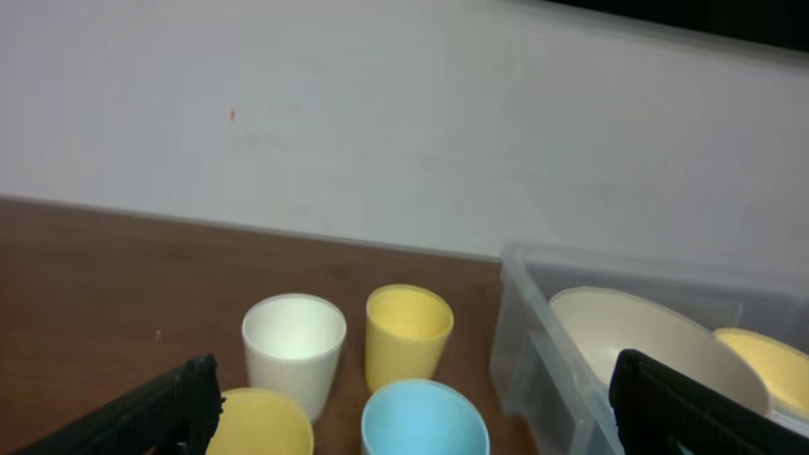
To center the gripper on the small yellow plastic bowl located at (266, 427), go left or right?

It's left for the small yellow plastic bowl located at (266, 427).

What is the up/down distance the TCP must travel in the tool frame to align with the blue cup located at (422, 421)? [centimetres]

Roughly 17.4 centimetres down.

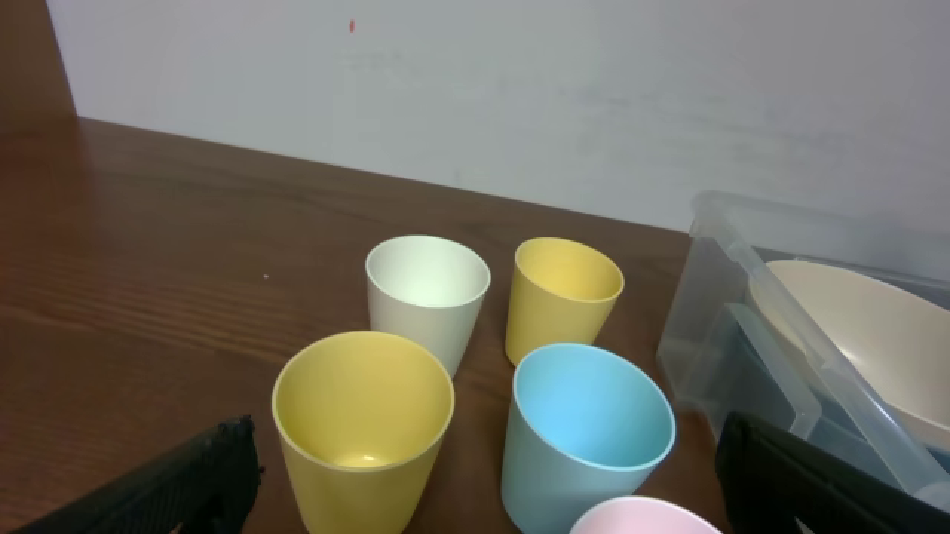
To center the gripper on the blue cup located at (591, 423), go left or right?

It's right for the blue cup located at (591, 423).

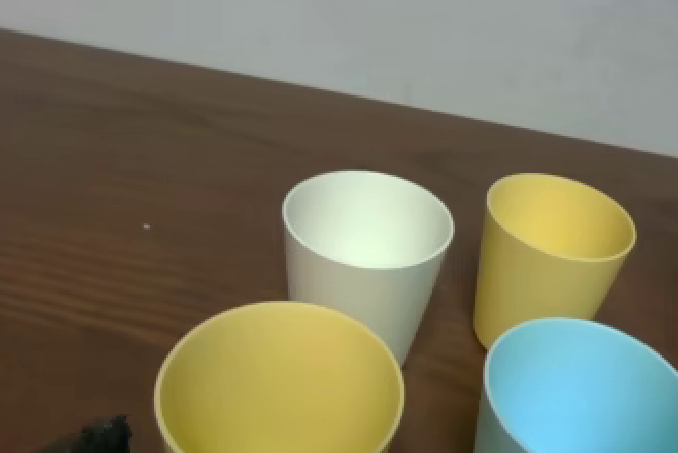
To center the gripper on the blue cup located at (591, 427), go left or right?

It's right for the blue cup located at (591, 427).

